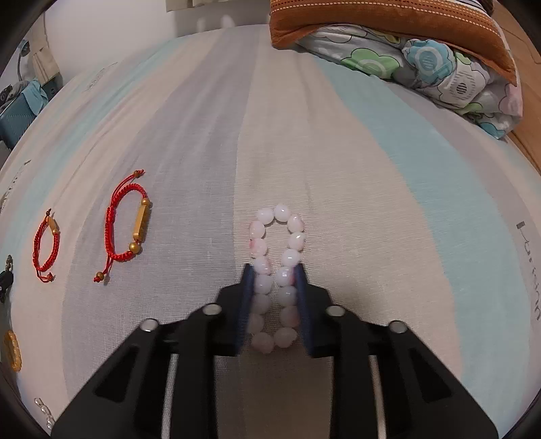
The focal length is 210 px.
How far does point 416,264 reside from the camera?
122 millimetres

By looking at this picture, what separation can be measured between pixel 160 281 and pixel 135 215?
2.45 inches

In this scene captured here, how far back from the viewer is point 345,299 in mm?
111

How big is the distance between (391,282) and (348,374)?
8.9 centimetres

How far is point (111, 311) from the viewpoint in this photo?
0.318 ft

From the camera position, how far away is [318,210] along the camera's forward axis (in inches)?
5.71

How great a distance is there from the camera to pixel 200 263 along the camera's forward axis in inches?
4.79

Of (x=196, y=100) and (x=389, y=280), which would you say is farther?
(x=196, y=100)

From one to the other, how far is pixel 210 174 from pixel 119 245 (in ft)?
0.308

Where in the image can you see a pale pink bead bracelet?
(276, 236)

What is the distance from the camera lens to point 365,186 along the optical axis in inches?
6.29

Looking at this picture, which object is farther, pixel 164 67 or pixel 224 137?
pixel 164 67

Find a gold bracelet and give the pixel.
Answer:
[13, 350]

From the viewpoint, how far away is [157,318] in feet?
0.329

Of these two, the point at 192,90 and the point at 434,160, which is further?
the point at 192,90

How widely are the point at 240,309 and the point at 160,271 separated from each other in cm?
7.0

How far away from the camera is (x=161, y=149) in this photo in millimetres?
185

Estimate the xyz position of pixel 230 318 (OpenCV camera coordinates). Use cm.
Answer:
(-1.8, 3.9, 7.5)

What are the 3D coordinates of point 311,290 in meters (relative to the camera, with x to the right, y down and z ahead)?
(0.017, 0.033, 0.094)
